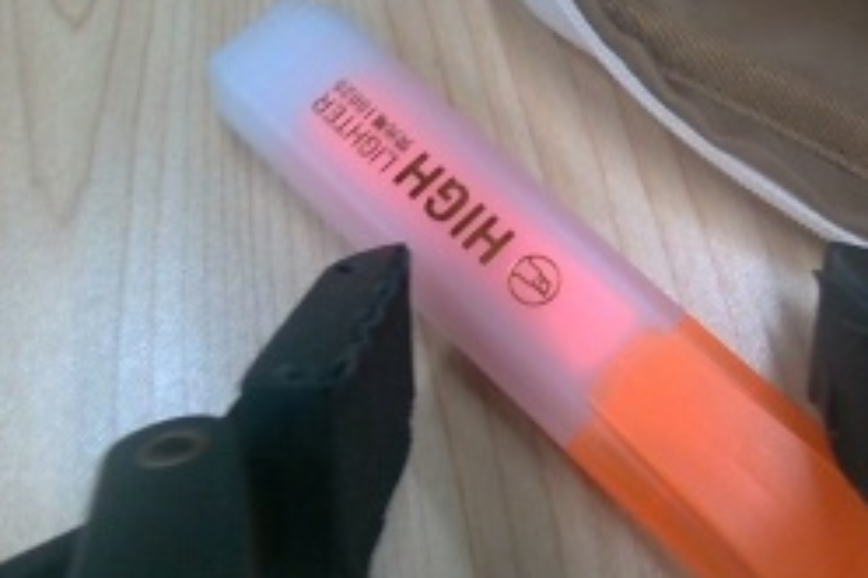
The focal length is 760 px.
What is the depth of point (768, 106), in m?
0.114
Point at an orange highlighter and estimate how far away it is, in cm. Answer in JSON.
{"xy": [677, 425], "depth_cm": 9.5}
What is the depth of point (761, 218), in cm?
11.7
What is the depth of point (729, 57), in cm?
11.6
